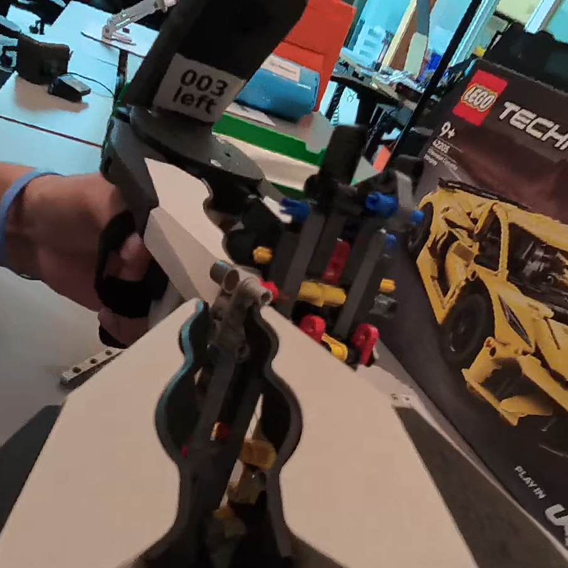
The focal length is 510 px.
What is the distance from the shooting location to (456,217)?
0.507 m

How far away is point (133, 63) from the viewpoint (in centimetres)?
123.7

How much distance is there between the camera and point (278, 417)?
100 mm

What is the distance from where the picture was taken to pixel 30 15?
3.293 m

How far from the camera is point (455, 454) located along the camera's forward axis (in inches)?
3.33

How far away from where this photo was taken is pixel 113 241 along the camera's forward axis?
0.694 feet

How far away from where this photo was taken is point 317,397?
0.317 feet

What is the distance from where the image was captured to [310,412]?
92mm

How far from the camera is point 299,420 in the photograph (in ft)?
0.296

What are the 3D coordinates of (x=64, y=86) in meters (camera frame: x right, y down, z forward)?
(-0.348, -0.298, 0.817)
